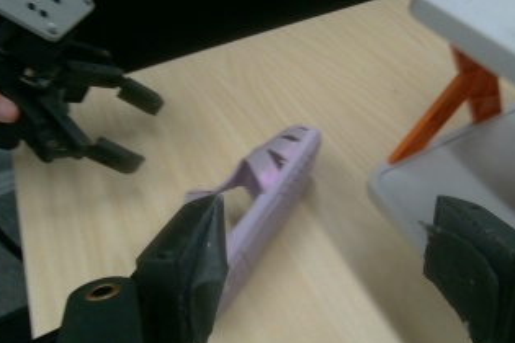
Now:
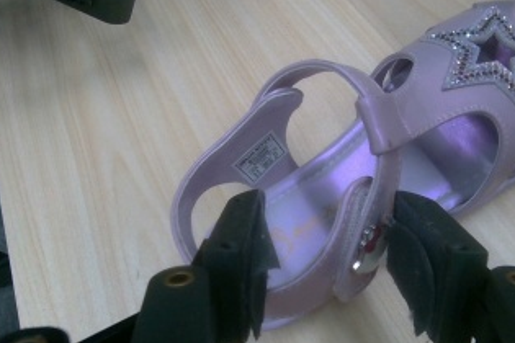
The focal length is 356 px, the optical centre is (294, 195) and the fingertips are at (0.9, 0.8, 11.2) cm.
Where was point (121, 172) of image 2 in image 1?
[119, 268]
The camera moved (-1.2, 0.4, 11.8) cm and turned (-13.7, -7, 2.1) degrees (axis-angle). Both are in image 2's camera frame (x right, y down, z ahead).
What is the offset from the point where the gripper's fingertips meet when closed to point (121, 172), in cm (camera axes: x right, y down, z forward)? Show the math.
Match in image 1: (119, 268)
Lens distortion: small
Corrected for the turn = (119, 268) rotated by (13.7, 7, -2.1) degrees = (174, 185)
Parallax in x = 174 − 121 = 53 px
Pixels from centre = 174 − 294 = -120 px
Depth = (focal length × move right − pixels from centre × move ahead) ÷ parallax = (356 × (-1.2) − (-120) × 11.8) ÷ 53 = (-427.2 − (-1416)) ÷ 53 = 988.8 ÷ 53 = 18.7 cm
Right of the camera = (x − centre x) × depth ÷ focal length = (121 − 294) × 18.7 ÷ 356 = -9.1 cm
Down from the camera = (y − centre y) × depth ÷ focal length = (172 − 195) × 18.7 ÷ 356 = -1.2 cm
Offset = (right, down, depth) − fingertips = (-9.1, -1.2, 18.7) − (0.9, 0.8, 11.2) = (-10.0, -2.0, 7.5) cm
Between the fingers? no
